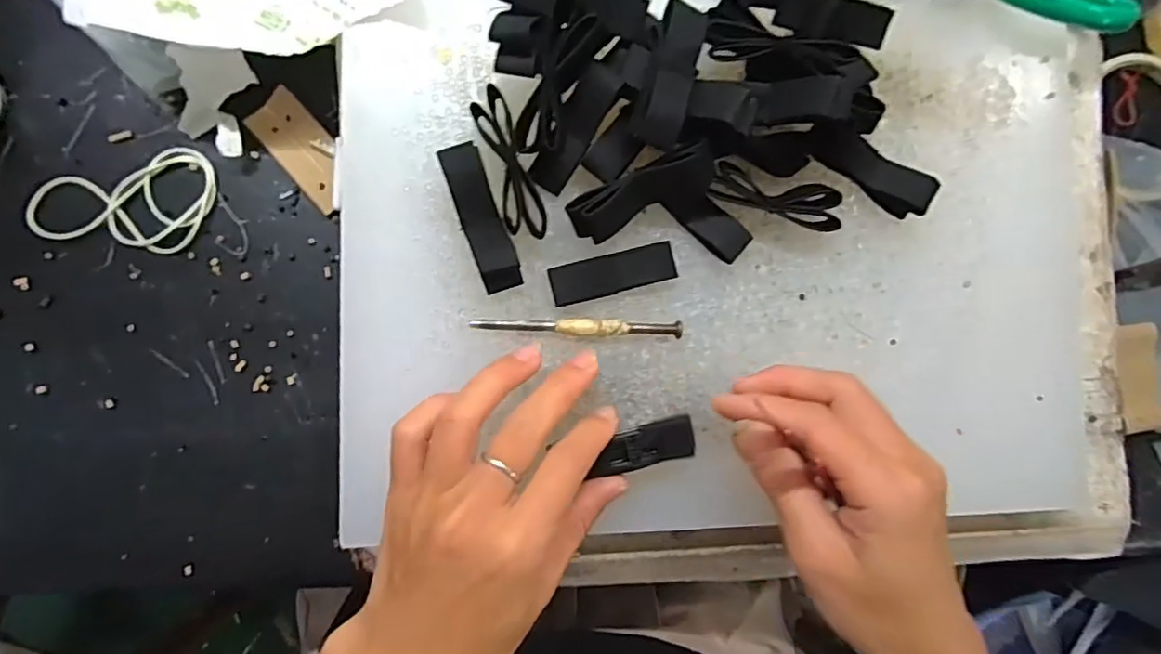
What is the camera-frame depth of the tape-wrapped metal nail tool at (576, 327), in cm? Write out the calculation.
Edge pixels: (469, 326), (684, 328)
Actual size parallel to the image plane ≈ 9.6 cm
Apparent size = √((684 - 469)² + (328 - 326)²) = 215 px
Focal length ≈ 600 px
Distance = focal length · actual size / apparent size = 600 · 9.6 / 215 = 26.8 cm
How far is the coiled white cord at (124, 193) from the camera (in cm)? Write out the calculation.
Edge pixels: (28, 227), (216, 180)
Actual size parallel to the image plane ≈ 9.4 cm
Apparent size = √((216 - 28)² + (227 - 180)²) = 194 px
Distance = focal length · actual size / apparent size = 600 · 9.4 / 194 = 29.1 cm
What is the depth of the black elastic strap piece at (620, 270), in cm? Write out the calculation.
Edge pixels: (551, 289), (673, 258)
Actual size parallel to the image plane ≈ 5.7 cm
Apparent size = √((673 - 551)² + (289 - 258)²) = 126 px
Distance = focal length · actual size / apparent size = 600 · 5.7 / 126 = 27.1 cm
